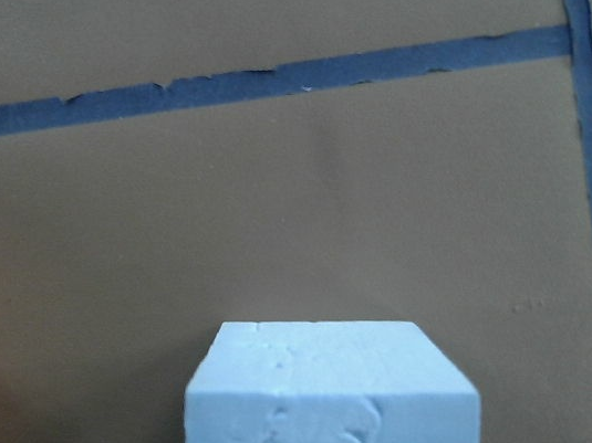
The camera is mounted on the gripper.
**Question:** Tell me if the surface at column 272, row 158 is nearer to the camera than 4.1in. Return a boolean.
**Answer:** False

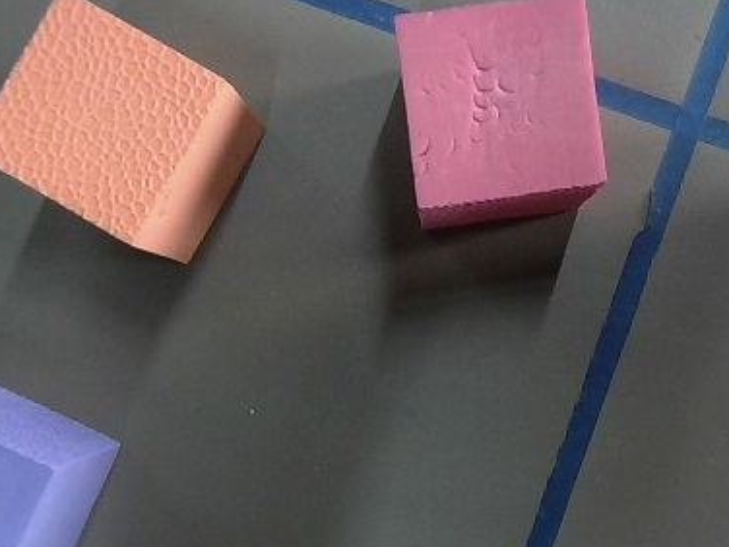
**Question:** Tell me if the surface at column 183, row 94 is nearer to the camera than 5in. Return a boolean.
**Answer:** False

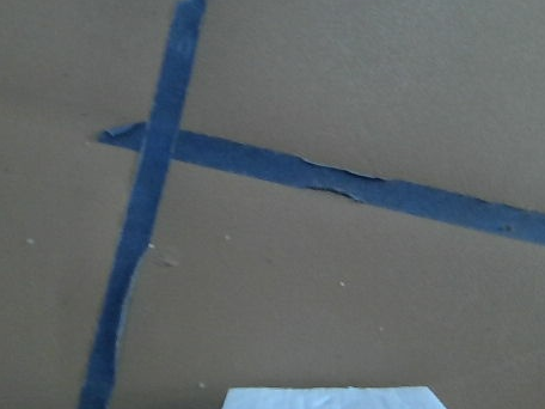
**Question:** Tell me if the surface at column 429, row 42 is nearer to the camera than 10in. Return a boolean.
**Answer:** True

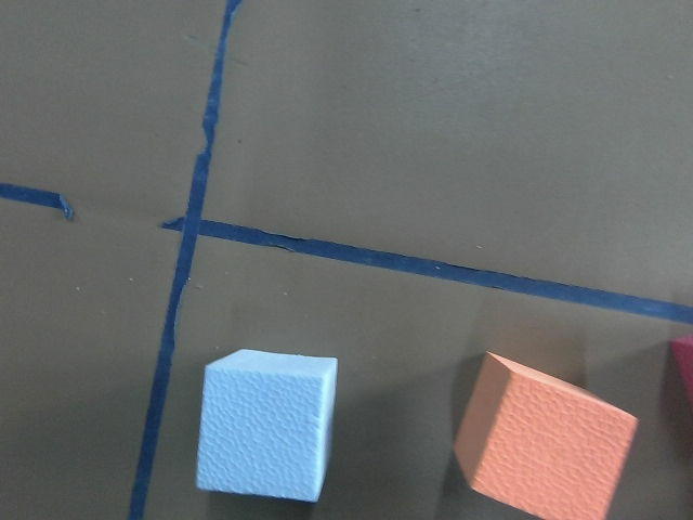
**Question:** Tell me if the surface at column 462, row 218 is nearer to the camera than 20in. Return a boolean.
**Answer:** True

